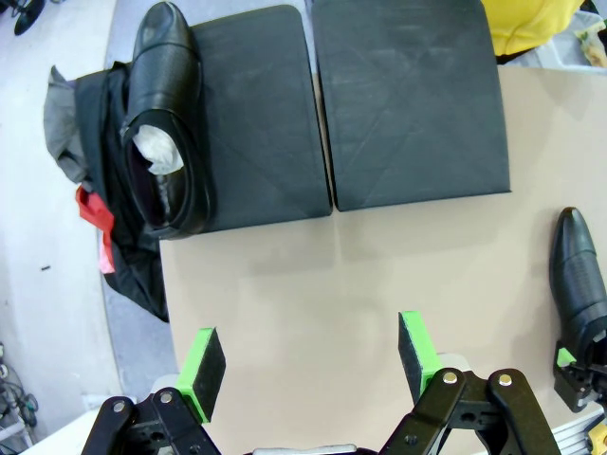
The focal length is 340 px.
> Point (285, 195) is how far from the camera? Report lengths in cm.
38.3
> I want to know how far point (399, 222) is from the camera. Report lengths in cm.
43.7
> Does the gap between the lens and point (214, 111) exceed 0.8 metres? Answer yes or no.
no
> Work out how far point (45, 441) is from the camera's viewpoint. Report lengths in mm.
970
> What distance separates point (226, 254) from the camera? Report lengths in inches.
18.0
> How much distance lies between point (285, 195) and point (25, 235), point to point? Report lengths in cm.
195.3
